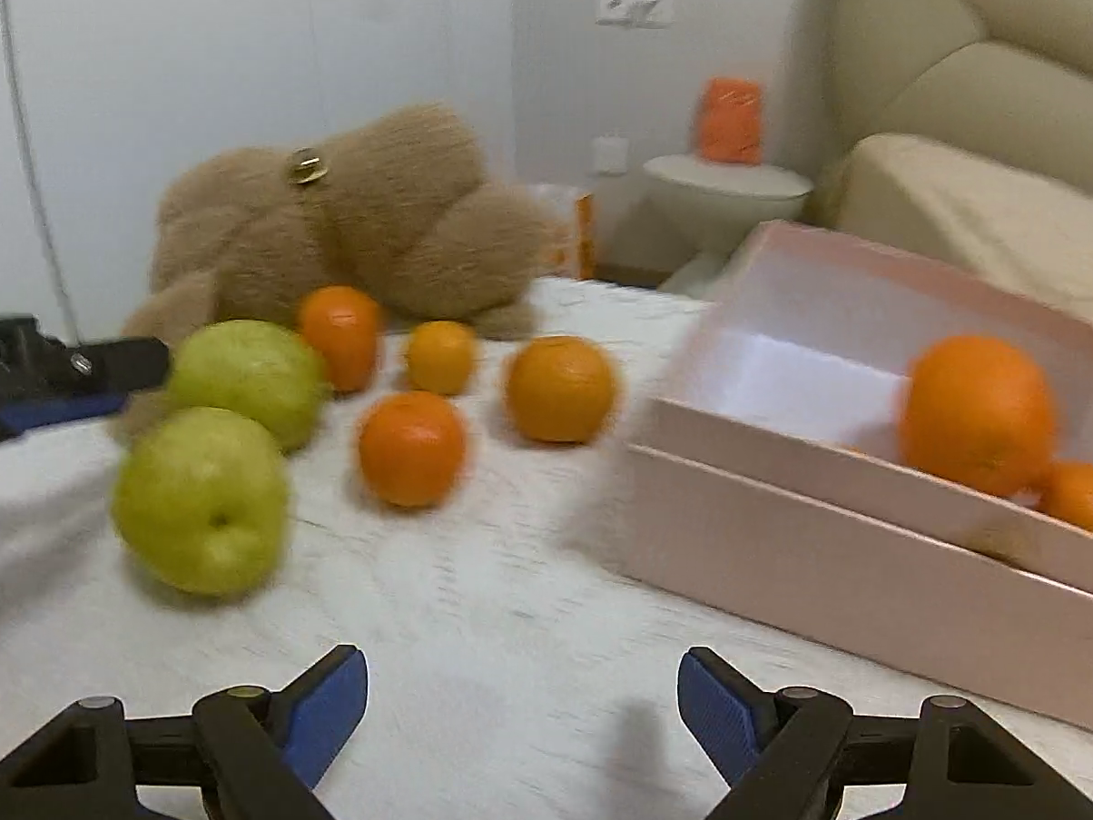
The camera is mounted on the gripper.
Sweeping across the image from its right edge, which of the small orange at x=412, y=437 or the large orange at x=977, y=420 would the gripper draw level with first?
Answer:
the large orange
Suppose the large orange at x=977, y=420 is to be moved into the green fruit at x=201, y=498's column of the photo. Is the needed shift toward the left?
Answer:
yes
Which way should the green fruit at x=201, y=498 slide to reach the nearer side edge of the photo, right or left?
Answer:
left
